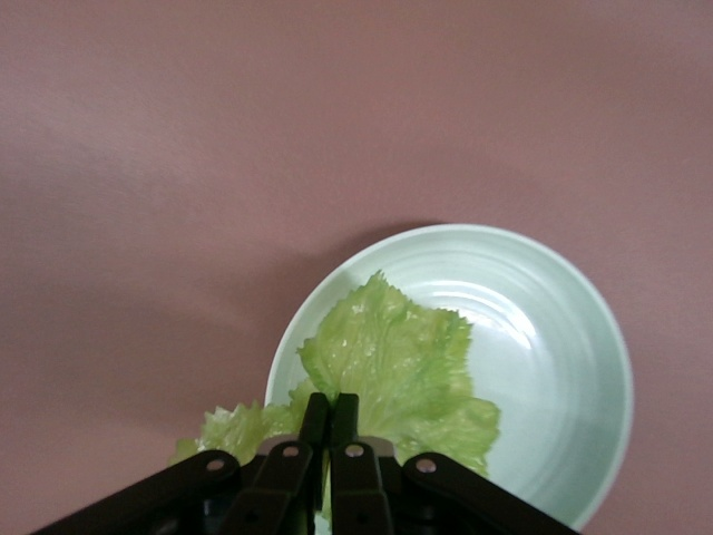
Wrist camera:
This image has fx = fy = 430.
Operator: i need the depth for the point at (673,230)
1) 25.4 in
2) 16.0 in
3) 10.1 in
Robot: 3
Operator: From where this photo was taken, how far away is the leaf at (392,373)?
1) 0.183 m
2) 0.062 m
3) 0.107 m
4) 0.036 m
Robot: 1
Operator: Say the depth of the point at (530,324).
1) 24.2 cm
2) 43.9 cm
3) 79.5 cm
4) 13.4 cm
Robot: 1
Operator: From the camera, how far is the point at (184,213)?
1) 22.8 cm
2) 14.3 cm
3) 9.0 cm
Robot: 1
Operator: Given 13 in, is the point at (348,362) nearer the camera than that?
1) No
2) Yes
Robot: 2
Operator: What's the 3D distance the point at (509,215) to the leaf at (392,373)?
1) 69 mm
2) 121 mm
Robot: 2
